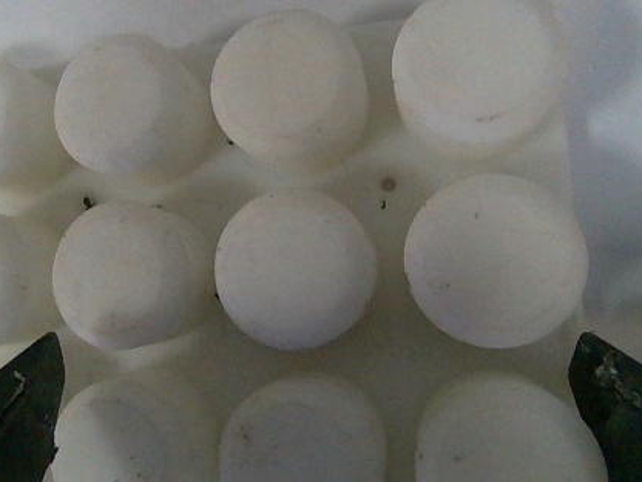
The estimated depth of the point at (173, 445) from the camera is 10 centimetres.
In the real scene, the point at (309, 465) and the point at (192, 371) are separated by 3 centimetres, point to point.
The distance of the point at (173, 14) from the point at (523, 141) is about 8 centimetres.
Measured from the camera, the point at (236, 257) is 10 centimetres away.
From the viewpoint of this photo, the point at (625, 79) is 11 centimetres away.
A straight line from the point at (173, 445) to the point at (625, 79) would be 10 centimetres long.
